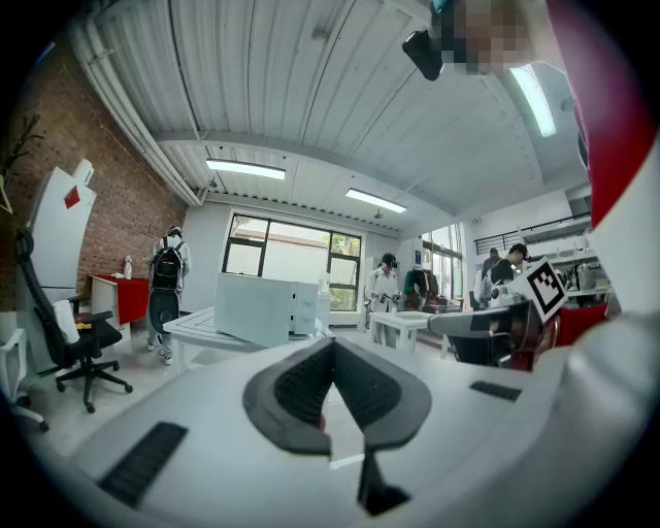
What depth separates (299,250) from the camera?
383.7 centimetres

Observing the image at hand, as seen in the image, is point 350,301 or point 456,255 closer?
point 350,301

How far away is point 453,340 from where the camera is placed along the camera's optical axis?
0.570ft

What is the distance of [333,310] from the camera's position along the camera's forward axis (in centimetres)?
396.6

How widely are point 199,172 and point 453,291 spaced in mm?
8943

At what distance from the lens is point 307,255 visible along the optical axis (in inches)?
153.30

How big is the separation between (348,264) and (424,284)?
7.757 ft

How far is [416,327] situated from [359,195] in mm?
2003

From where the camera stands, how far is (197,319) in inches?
24.49

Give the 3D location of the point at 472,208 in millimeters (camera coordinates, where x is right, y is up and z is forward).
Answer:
(2930, 1136, 2490)

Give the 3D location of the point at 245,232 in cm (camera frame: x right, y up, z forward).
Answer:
(-205.2, 73.5, 341.0)

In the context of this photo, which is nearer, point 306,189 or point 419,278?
point 306,189

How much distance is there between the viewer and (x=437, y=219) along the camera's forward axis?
3.277 metres

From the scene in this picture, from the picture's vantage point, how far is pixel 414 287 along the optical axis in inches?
166.66

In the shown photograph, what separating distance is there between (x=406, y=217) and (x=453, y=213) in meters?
1.123

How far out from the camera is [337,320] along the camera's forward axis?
3521 mm

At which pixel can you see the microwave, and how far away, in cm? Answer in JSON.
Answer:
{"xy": [268, 307], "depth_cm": 51.3}
